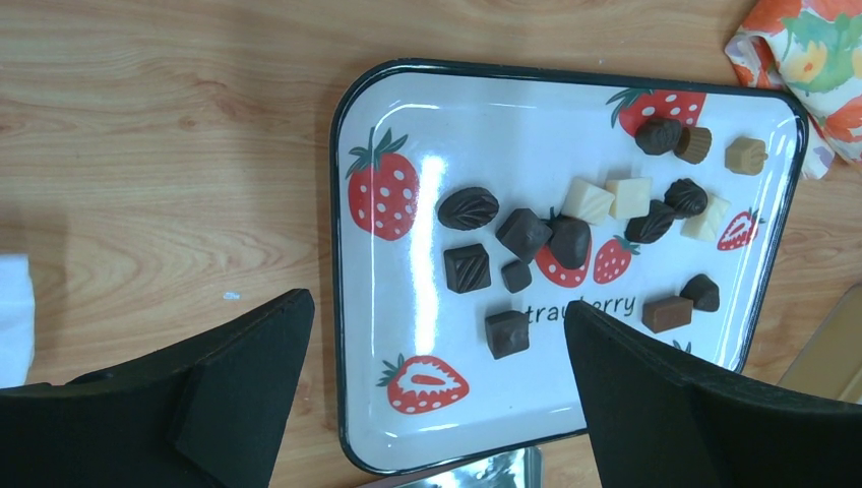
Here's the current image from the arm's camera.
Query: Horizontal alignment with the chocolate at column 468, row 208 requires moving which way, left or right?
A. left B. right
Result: B
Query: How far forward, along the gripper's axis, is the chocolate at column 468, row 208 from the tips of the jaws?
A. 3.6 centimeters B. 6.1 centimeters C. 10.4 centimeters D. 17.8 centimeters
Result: C
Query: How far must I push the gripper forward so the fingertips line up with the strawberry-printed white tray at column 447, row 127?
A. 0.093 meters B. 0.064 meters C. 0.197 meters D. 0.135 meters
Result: D
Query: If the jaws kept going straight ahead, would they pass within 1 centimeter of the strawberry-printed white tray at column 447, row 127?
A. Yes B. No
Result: B
